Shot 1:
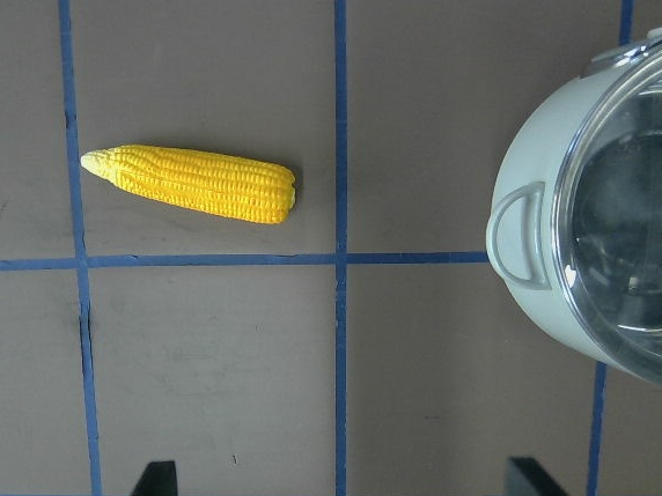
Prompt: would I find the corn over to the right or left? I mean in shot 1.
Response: Left

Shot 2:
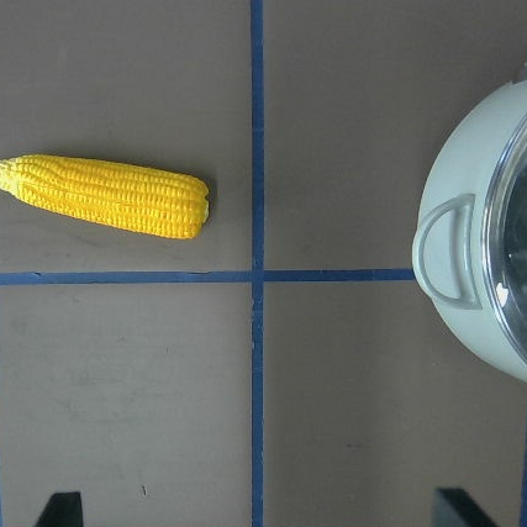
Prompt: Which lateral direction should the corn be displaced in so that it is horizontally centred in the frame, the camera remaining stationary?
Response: Right

